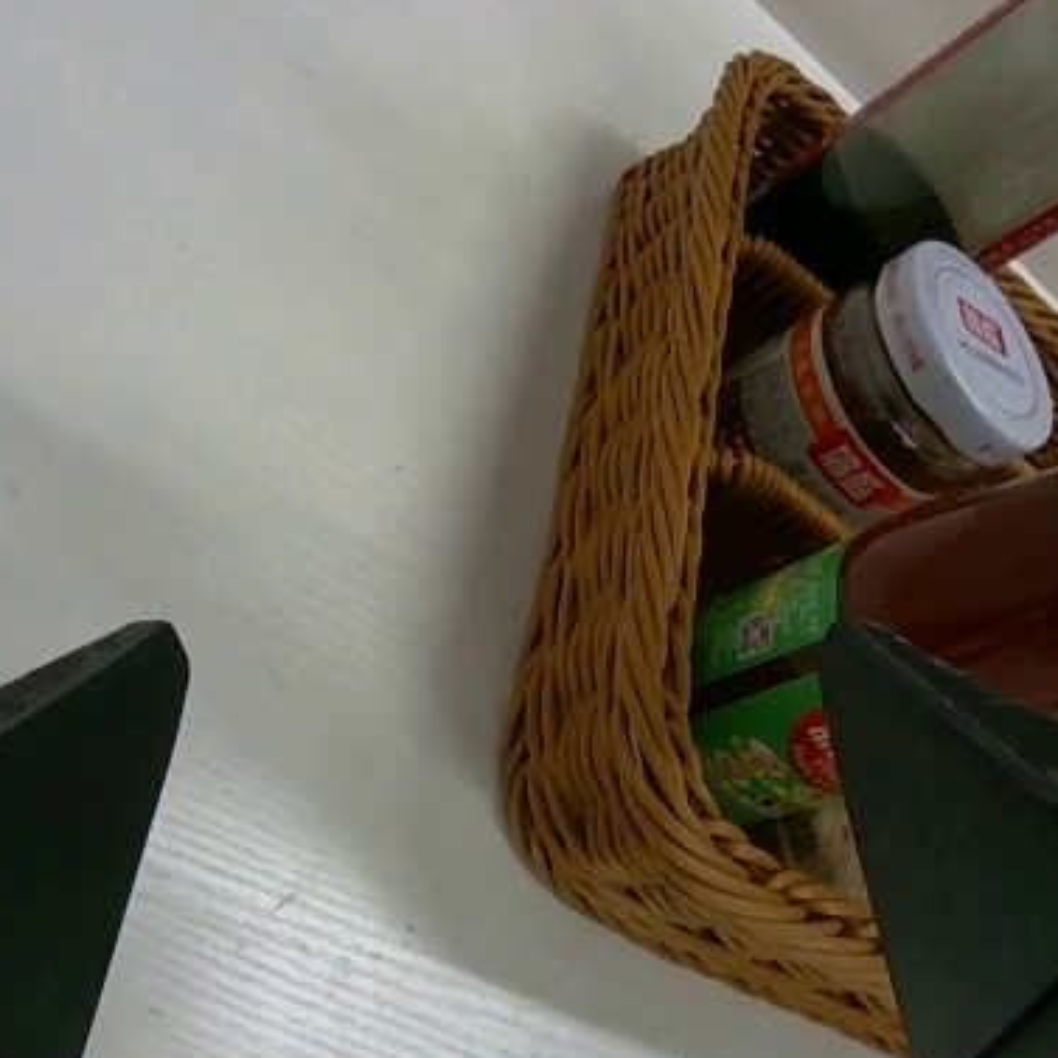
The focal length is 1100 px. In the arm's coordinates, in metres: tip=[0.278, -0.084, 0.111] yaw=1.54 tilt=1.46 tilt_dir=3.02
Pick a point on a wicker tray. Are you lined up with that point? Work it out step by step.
Wicker tray: at (669, 517)
Where the gripper would land if lowered vertically: (197, 817)
Offset right in the image: about 0.074 m
Offset up in the image: about 0.067 m
Image right, in the arm's axes = (cos(yaw), sin(yaw)) = (cos(1.54), sin(1.54)) = (0.031, 1.000)
Image up, in the arm's axes = (-sin(yaw), cos(yaw)) = (-1.000, 0.031)
Move = offset right * image right + offset up * image up = 0.074 * (0.031, 1.000) + 0.067 * (-1.000, 0.031) = (-0.065, 0.076) m
New position = tip + move = (0.278, -0.084) + (-0.065, 0.076) = (0.213, -0.008) m
Distance to move = sqrt((-0.065)^2 + 0.076^2) = 0.100 m
Lined up (within 0.02 m)? 0.100 >= 0.02, so no
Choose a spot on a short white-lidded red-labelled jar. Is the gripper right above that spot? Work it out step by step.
Short white-lidded red-labelled jar: at (905, 397)
Where the gripper would land if lowered vertically: (197, 817)
Offset right in the image: about 0.124 m
Offset up in the image: about 0.104 m
Image right, in the arm's axes = (cos(yaw), sin(yaw)) = (cos(1.54), sin(1.54)) = (0.031, 1.000)
Image up, in the arm's axes = (-sin(yaw), cos(yaw)) = (-1.000, 0.031)
Move = offset right * image right + offset up * image up = 0.124 * (0.031, 1.000) + 0.104 * (-1.000, 0.031) = (-0.100, 0.127) m
New position = tip + move = (0.278, -0.084) + (-0.100, 0.127) = (0.178, 0.043) m
Distance to move = sqrt((-0.100)^2 + 0.127^2) = 0.162 m
Lined up (within 0.02 m)? 0.162 >= 0.02, so no
